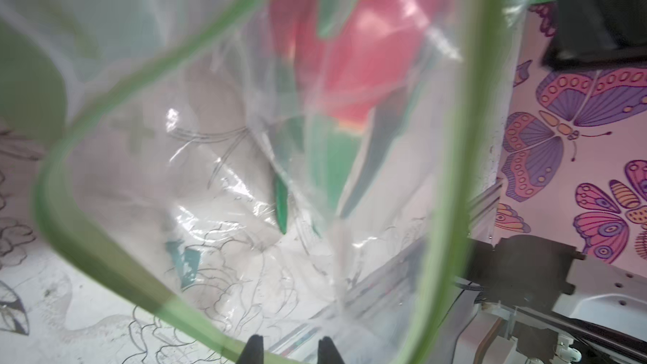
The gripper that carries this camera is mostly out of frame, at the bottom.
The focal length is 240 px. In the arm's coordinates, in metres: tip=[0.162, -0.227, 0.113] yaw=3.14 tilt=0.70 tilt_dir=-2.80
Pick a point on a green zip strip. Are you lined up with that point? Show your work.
Green zip strip: pixel (78, 240)
Spot straight below the gripper: (204, 258)
Gap right in the image ≈ -0.064 m
Gap up in the image ≈ 0.028 m
Image right, in the arm's axes = (cos(yaw), sin(yaw)) = (cos(3.14), sin(3.14)) = (-1.000, 0.002)
Image up, in the arm's axes = (-sin(yaw), cos(yaw)) = (-0.002, -1.000)
Move = gap right * image right + gap up * image up = -0.064 * (-1.000, 0.002) + 0.028 * (-0.002, -1.000) = (0.064, -0.028) m
Target = tip + move = (0.162, -0.227) + (0.064, -0.028) = (0.226, -0.255) m
Distance to move = sqrt(0.064^2 + (-0.028)^2) = 0.070 m
Lined up (within 0.02 m)? 0.070 >= 0.02, so no
